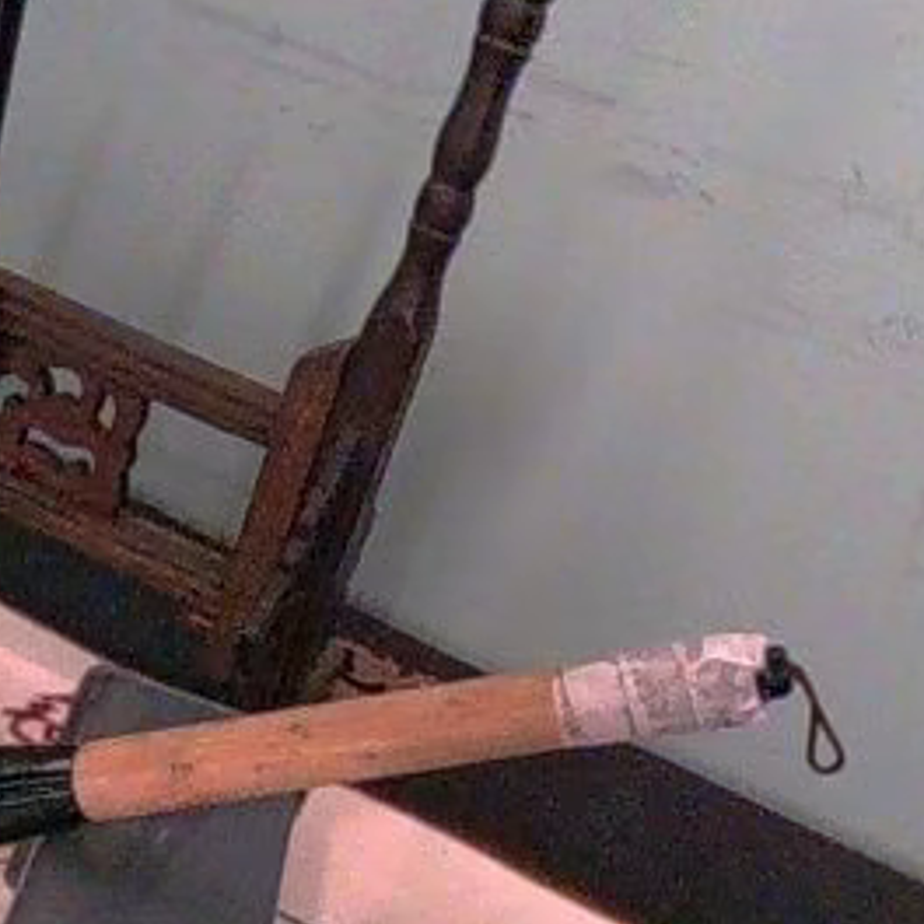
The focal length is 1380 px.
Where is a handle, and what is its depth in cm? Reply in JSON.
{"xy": [694, 684], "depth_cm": 21.1}
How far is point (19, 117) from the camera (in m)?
0.443
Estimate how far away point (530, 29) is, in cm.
27.6
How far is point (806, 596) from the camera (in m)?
0.425
